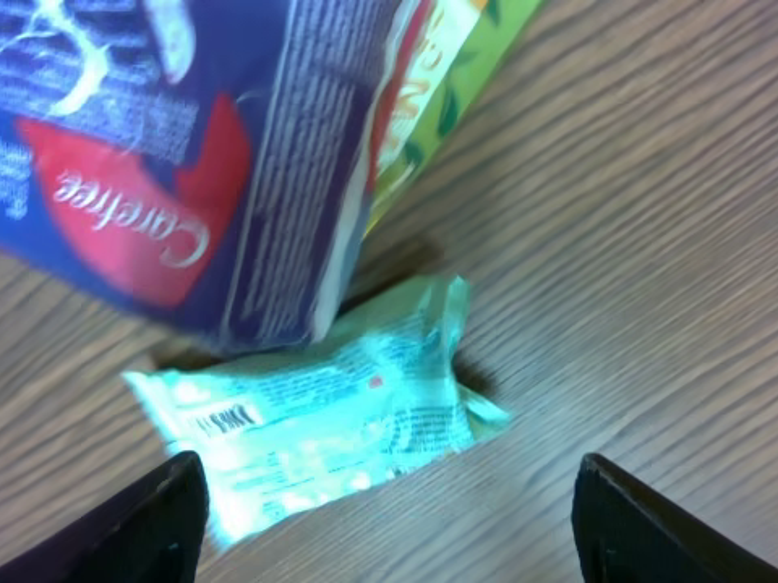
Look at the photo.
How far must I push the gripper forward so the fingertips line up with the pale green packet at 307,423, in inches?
Around 3.5 in.

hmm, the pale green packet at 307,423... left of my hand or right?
Left.

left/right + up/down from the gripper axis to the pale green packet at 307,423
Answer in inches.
Left by 1.2 in, down by 2.3 in.

